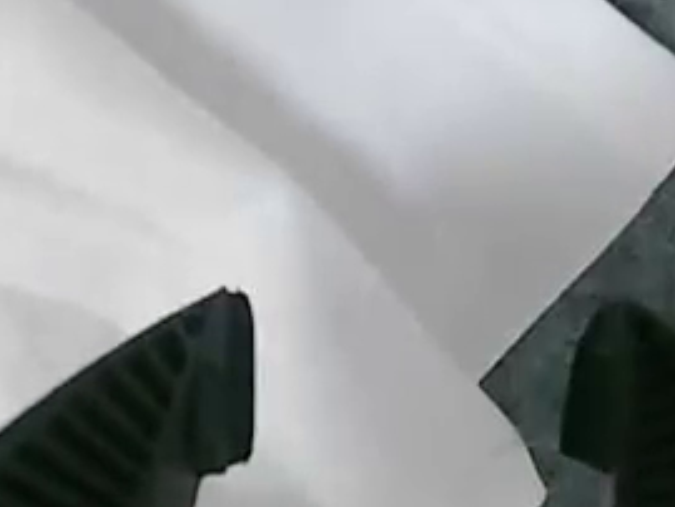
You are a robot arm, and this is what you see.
The distance between the lens and point [488, 287] is 17.4 centimetres.
From the look of it, point [284, 38] is 15.3 centimetres from the camera.
Point [26, 149] appears at a camera distance of 15.1 centimetres.
In camera coordinates, point [422, 106] has a depth of 15.9 centimetres.
Looking at point [568, 500] and point [575, 106], the one further back is point [568, 500].
Point [11, 347] is at a depth of 16.6 centimetres.
